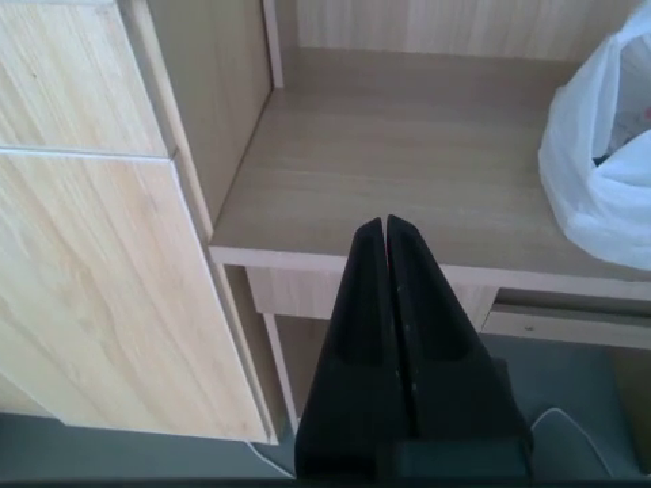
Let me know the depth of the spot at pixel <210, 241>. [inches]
18.7 inches

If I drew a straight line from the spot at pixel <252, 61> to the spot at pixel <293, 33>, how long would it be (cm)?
15.4 centimeters

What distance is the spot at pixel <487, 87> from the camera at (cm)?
63.9 centimeters

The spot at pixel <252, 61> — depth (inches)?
21.9 inches

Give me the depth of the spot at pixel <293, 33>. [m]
0.674 meters

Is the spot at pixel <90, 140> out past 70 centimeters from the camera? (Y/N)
N

